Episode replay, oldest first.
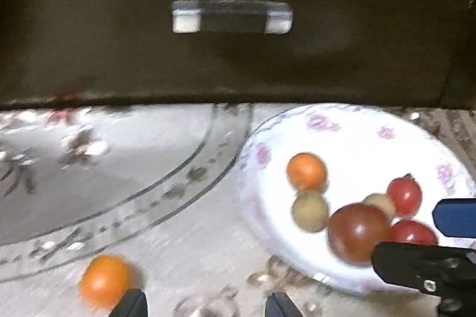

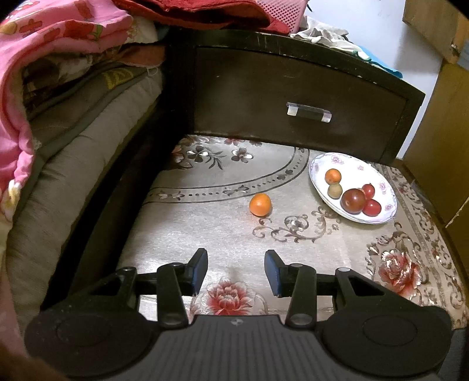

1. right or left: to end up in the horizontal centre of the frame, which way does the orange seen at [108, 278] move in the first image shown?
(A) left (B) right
B
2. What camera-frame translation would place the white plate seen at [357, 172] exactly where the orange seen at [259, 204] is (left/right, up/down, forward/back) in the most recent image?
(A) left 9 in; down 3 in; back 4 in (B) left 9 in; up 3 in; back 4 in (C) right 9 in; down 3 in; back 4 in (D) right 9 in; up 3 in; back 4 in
A
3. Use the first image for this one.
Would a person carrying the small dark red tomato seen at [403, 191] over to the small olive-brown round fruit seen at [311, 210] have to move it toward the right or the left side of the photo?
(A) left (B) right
A
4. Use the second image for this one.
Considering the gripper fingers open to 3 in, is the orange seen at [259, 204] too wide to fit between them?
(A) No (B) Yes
A
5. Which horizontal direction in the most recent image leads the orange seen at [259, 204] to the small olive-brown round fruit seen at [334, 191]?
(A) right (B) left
A
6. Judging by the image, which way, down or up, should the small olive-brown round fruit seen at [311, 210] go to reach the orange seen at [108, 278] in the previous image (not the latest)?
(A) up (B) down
B
